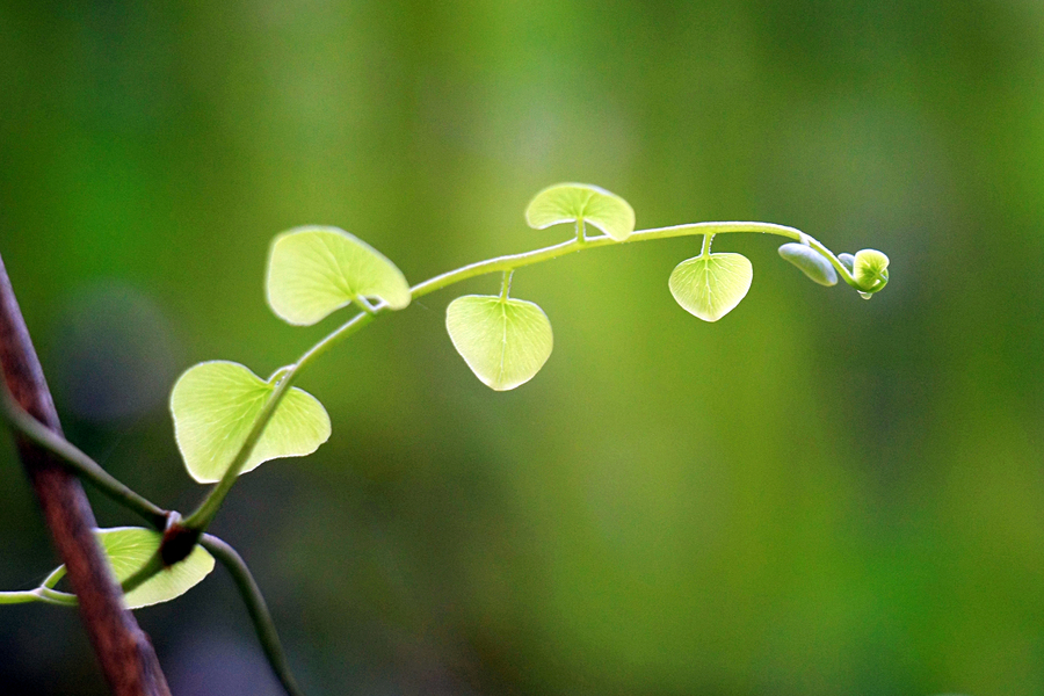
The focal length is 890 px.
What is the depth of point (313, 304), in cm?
11.0
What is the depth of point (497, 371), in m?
0.13
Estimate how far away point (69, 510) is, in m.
0.09
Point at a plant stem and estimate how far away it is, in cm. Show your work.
Pixel: (457, 276)
Edges: (188, 517), (796, 230)
Span in the image = sqrt((796 - 188)^2 + (517 - 230)^2) = 672 px
Real span ≈ 8.2 cm
Distance from the camera = focal length * real span / span in the image = 890 * 8.2 / 672 = 10.9 cm
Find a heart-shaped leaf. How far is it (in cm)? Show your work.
Pixel: (136, 557)
Edges: (59, 567), (202, 579)
Span in the image = sqrt((202 - 59)^2 + (579 - 567)^2) = 144 px
Real span ≈ 2.0 cm
Distance from the camera = focal length * real span / span in the image = 890 * 2.0 / 144 = 12.4 cm
